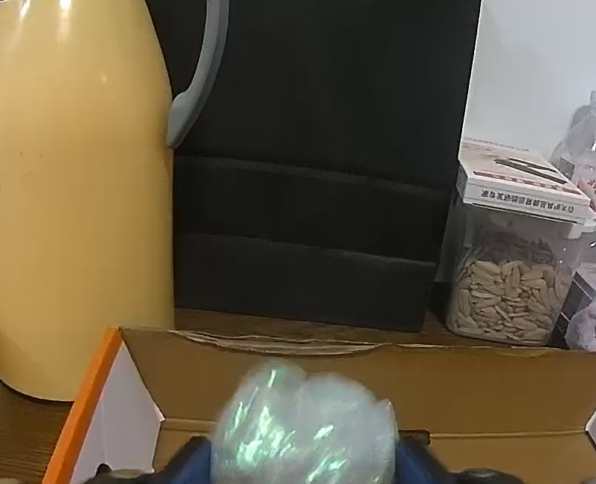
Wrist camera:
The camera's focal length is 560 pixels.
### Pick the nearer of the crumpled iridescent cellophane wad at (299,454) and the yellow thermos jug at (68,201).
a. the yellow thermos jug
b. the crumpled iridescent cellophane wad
b. the crumpled iridescent cellophane wad

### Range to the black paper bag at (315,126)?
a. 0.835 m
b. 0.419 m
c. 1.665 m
b. 0.419 m

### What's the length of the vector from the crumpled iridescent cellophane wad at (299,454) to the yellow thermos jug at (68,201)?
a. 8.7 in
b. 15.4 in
a. 8.7 in

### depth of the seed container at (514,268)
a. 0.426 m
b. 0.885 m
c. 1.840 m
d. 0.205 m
a. 0.426 m

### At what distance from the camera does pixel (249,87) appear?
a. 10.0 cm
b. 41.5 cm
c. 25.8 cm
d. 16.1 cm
b. 41.5 cm

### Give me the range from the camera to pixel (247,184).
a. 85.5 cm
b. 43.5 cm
b. 43.5 cm

